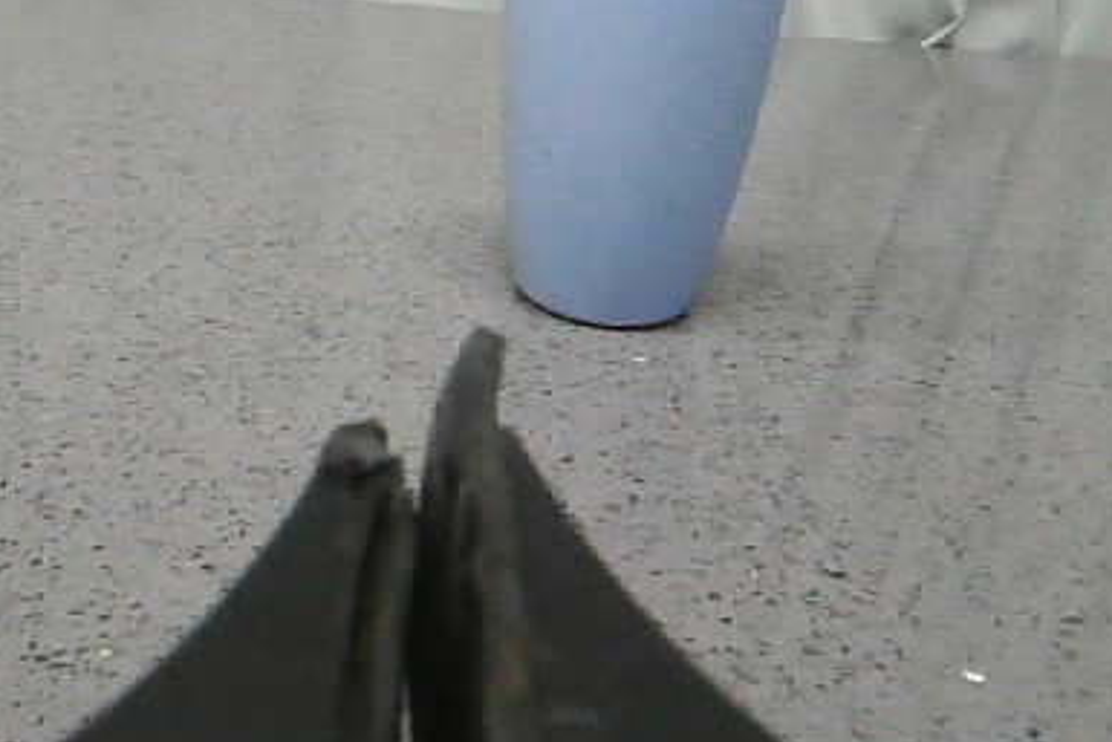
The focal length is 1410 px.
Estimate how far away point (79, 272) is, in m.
0.409
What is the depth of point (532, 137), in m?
0.387
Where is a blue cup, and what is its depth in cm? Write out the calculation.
Position in the image: (645, 24)
Edge pixels: (504, 118), (755, 125)
Span in pixels = √((755 - 504)² + (125 - 118)²) = 251 px
Actual span ≈ 6.8 cm
Depth = focal length · actual span / span in pixels = 1410 · 6.8 / 251 = 38.2 cm
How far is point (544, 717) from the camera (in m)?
0.075
